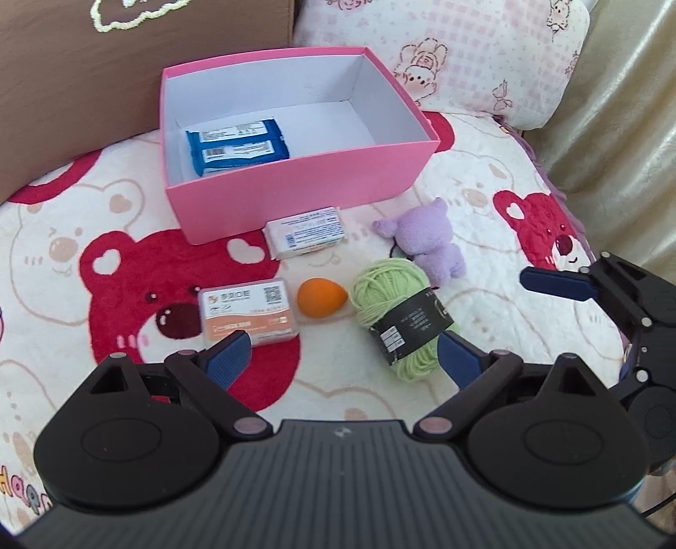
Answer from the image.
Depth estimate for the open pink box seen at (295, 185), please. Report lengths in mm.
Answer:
That's 303 millimetres.
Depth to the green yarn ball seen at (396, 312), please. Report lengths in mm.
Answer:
Roughly 276 millimetres.
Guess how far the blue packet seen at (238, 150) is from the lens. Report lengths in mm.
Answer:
371 millimetres.
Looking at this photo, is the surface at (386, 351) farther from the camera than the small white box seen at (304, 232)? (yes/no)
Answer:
no
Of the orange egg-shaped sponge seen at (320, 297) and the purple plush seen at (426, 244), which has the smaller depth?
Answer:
The orange egg-shaped sponge is closest.
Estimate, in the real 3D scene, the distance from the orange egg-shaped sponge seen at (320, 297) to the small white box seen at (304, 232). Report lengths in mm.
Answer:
That's roughly 80 millimetres.
